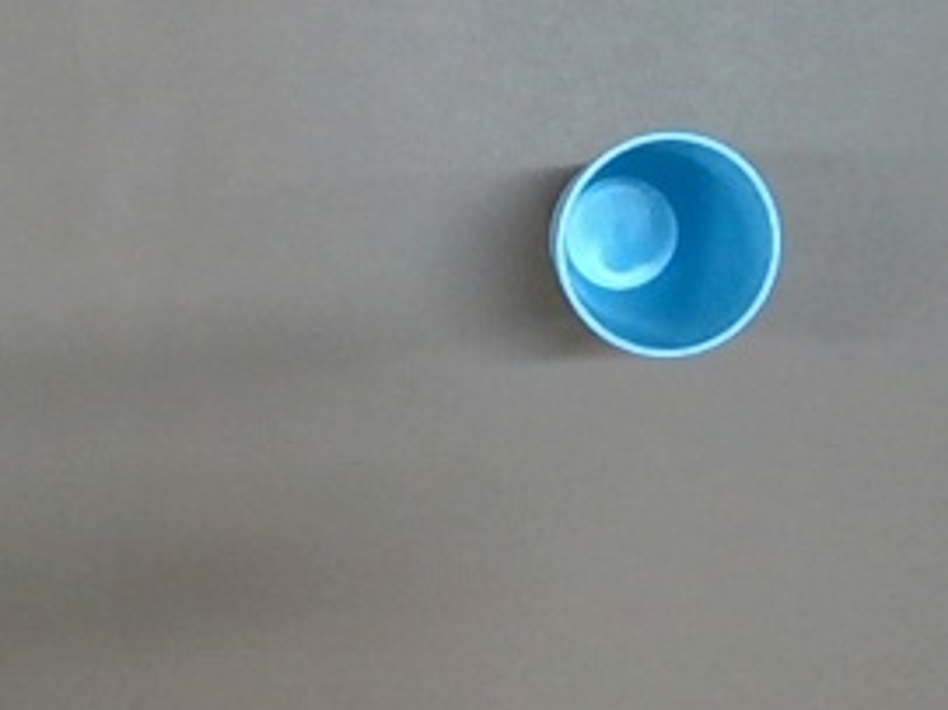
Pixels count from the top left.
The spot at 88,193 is 0.0 centimetres above the table.
